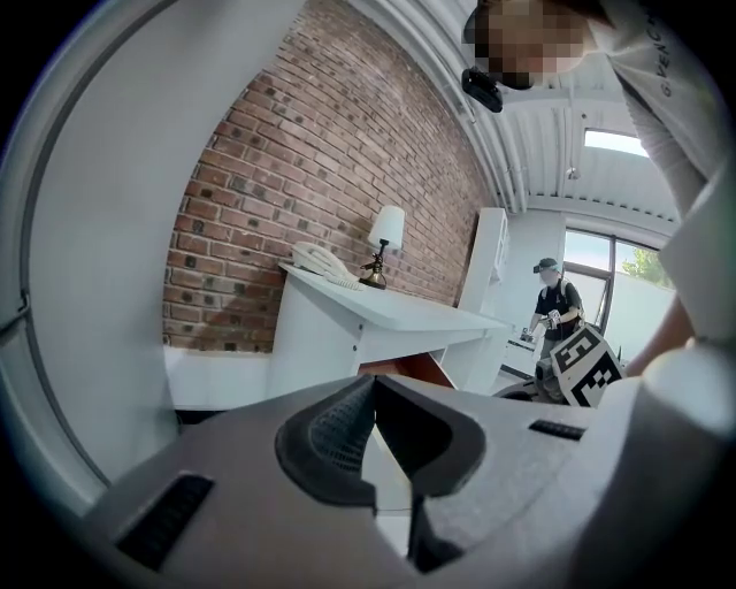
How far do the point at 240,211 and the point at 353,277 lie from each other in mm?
465

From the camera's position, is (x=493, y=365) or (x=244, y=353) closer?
(x=244, y=353)

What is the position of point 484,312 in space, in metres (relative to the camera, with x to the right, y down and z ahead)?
(1.390, 0.241, 1.875)

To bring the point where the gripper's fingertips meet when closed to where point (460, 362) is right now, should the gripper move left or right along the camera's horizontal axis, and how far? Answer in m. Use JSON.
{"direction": "right", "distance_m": 0.485}

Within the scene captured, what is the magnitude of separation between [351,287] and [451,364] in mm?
817

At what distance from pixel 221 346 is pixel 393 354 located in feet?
2.177

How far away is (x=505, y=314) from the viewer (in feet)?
7.378

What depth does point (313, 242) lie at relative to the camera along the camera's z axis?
0.684 meters

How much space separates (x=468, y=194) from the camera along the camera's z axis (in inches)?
58.71

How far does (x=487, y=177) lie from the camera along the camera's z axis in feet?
5.870

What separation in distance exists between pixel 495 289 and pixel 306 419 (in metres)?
2.573

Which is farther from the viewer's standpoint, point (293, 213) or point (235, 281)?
point (293, 213)

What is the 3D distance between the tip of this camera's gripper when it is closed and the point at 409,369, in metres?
0.439

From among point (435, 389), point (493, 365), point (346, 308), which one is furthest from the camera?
point (493, 365)

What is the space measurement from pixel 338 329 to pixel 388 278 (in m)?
0.775

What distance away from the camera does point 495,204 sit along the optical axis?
2190 mm

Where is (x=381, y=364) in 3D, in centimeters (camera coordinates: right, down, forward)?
(3.2, 20.0, 46.2)

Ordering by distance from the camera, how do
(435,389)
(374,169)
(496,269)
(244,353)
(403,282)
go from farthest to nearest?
(496,269) > (403,282) > (374,169) > (244,353) > (435,389)

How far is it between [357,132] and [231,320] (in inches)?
38.58

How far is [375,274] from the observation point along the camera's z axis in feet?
2.576

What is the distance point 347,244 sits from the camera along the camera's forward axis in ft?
2.600

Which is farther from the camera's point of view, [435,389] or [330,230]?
[330,230]

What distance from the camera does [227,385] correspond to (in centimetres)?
52.9

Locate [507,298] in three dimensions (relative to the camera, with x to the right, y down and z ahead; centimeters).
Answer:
(211.1, 9.3, 225.5)

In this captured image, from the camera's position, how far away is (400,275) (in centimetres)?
109.1

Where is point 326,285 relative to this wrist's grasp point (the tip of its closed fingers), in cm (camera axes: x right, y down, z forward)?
(-8.6, -6.5, 19.3)

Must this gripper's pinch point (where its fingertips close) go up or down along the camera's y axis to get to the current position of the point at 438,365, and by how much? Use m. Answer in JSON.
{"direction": "down", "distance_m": 0.144}
